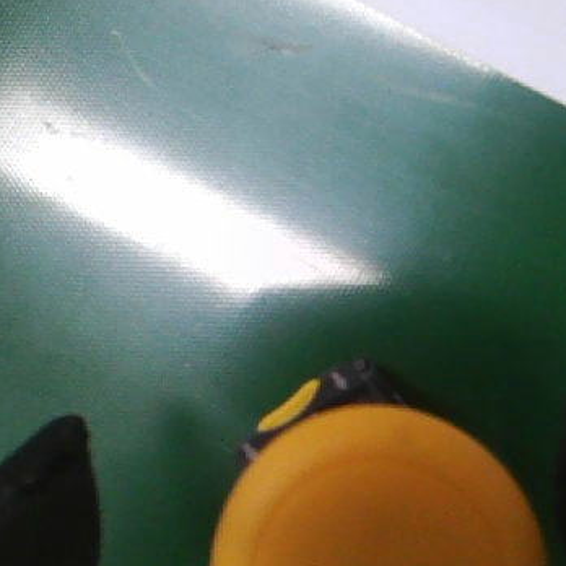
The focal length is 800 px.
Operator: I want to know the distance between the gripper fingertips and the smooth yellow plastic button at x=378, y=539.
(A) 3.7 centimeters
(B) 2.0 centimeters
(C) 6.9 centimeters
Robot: (B) 2.0 centimeters
